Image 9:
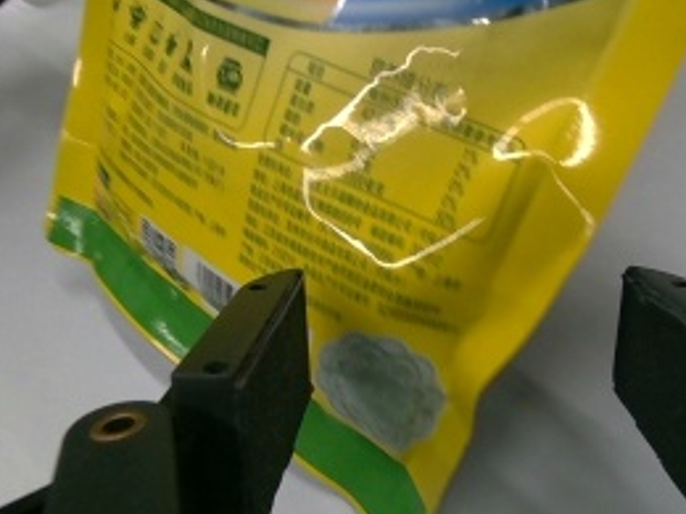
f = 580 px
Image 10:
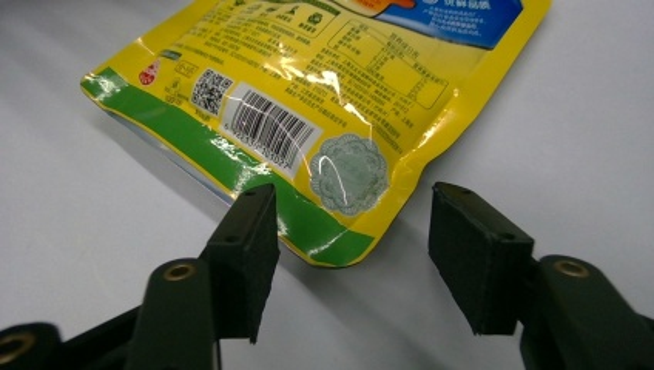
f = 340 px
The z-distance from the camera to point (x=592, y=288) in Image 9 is 138 mm.
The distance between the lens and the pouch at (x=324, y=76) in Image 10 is 129 mm.
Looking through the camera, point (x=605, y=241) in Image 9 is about 144 mm away.
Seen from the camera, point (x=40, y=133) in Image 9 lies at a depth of 270 mm.
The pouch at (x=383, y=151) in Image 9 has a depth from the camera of 95 mm.
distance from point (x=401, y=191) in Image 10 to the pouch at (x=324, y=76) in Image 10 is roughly 56 mm
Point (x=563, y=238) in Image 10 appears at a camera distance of 114 mm.
